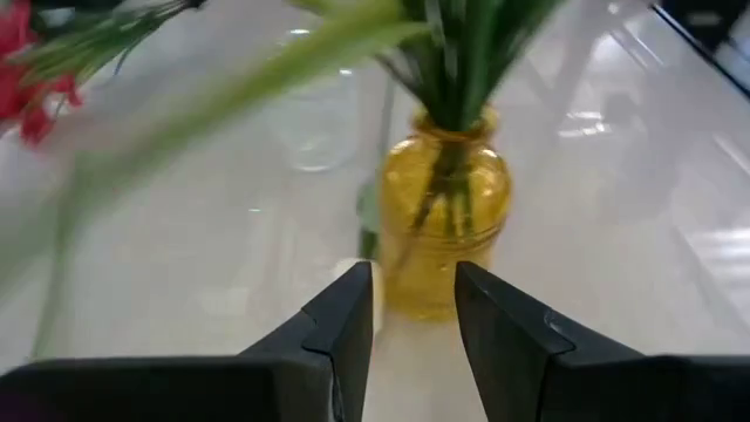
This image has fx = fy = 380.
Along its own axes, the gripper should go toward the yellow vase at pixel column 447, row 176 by 1.9 cm to the right and 1.5 cm up.
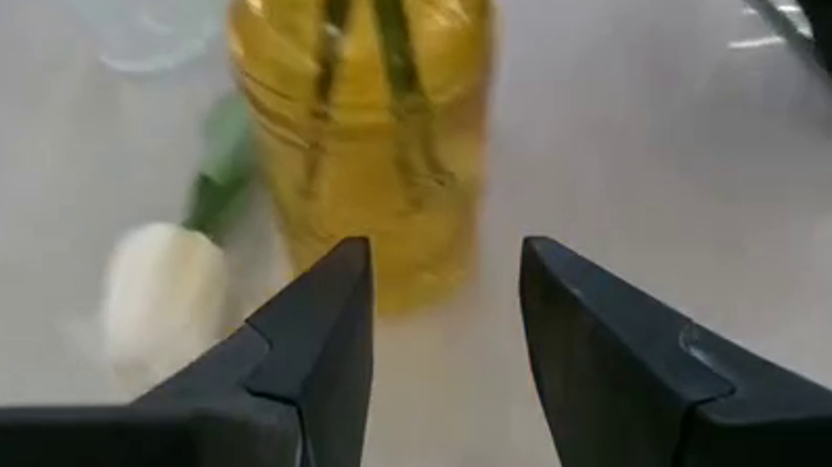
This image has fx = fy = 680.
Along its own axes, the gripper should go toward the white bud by 7.2 cm to the left and 4.6 cm down.
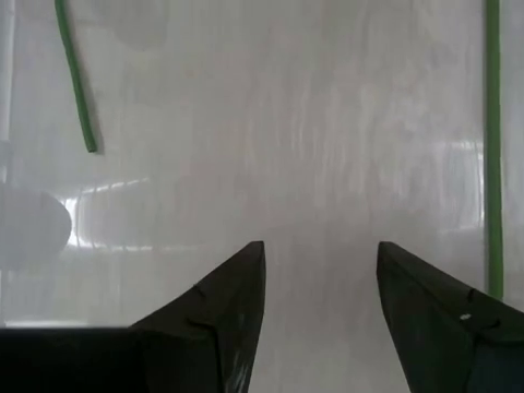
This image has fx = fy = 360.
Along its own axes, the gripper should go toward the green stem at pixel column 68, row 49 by 13.3 cm to the left and 6.4 cm up.
